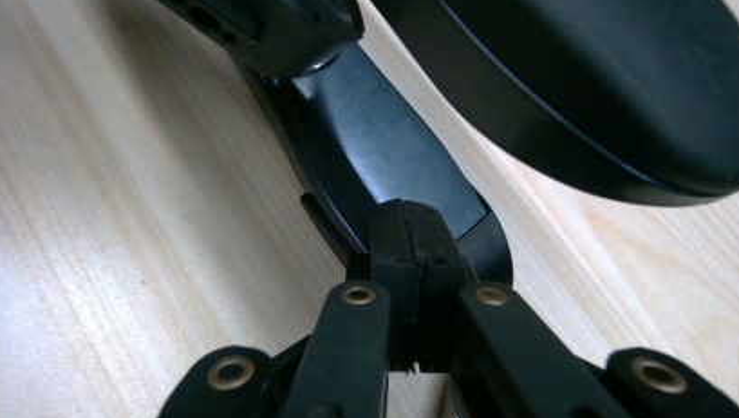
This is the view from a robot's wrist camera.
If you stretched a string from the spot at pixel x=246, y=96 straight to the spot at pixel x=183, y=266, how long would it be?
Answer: I get 63 millimetres.
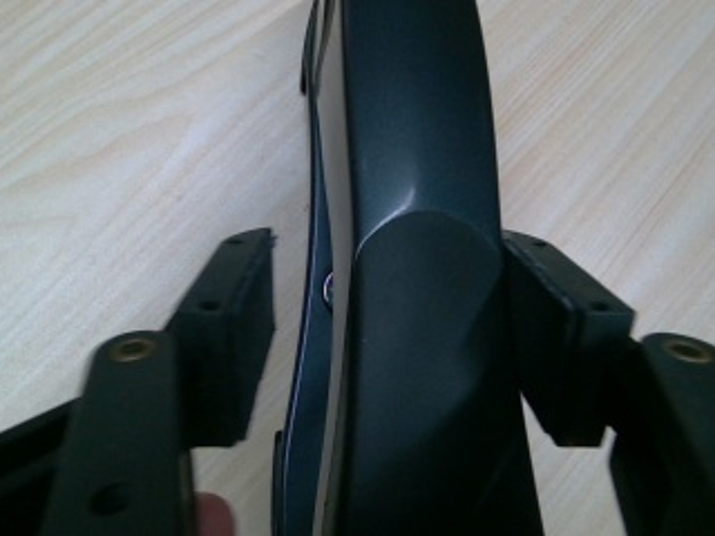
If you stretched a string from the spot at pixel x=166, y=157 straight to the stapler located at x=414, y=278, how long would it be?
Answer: I get 129 millimetres.
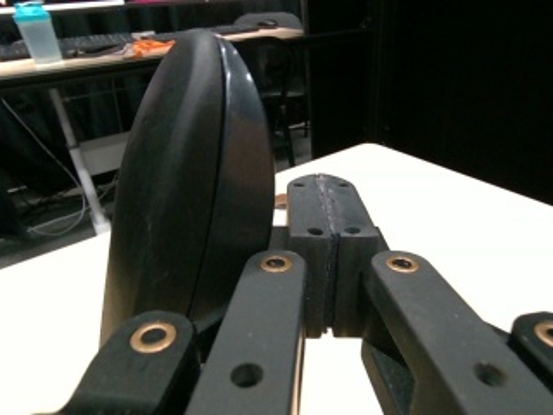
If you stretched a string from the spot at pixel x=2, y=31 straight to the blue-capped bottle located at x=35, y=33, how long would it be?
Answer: I get 604 millimetres.
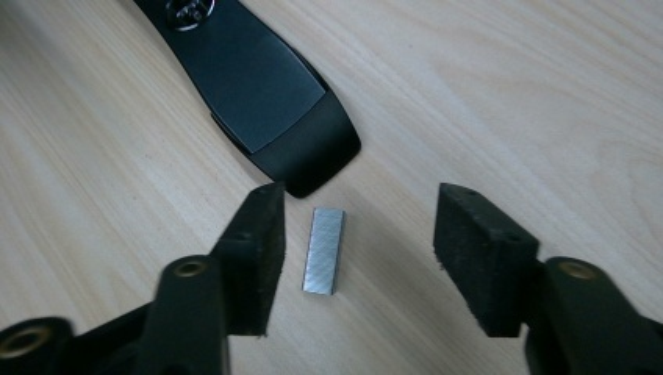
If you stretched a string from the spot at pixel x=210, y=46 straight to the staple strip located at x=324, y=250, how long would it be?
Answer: I get 110 millimetres.
